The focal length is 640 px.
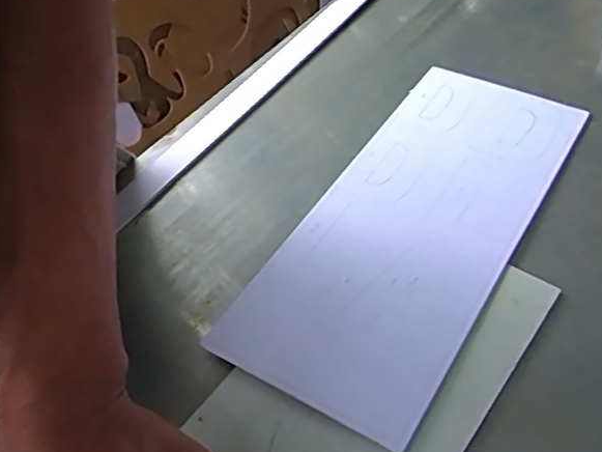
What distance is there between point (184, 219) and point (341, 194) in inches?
4.82

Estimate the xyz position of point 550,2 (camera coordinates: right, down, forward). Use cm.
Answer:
(25.0, -22.3, 63.7)

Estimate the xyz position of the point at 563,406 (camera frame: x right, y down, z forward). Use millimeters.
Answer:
(155, 107, 377)

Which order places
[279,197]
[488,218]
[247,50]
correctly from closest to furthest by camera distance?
1. [488,218]
2. [279,197]
3. [247,50]

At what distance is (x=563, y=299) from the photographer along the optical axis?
16.47 inches

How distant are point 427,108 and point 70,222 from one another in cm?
34.9

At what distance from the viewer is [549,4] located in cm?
63.6

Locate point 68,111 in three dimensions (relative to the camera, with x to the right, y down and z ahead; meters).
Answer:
(-0.100, -0.049, 0.276)

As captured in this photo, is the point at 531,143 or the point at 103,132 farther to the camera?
the point at 531,143

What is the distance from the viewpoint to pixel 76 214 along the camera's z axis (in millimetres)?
280

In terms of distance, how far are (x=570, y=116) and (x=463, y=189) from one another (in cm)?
12.4

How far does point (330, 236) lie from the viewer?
0.456 metres

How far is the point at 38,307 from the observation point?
276 mm

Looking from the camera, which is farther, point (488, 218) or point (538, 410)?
point (488, 218)

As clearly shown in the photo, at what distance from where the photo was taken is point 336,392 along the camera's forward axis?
14.64 inches

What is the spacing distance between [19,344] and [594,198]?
39.7 cm

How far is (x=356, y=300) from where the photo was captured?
0.416m

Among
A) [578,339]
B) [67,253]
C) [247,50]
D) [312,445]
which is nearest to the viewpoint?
[67,253]

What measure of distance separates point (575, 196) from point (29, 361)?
38.3cm

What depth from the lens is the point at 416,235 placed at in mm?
453

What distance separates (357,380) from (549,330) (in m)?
0.132

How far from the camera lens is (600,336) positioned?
15.90 inches

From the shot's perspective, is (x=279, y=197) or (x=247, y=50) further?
(x=247, y=50)
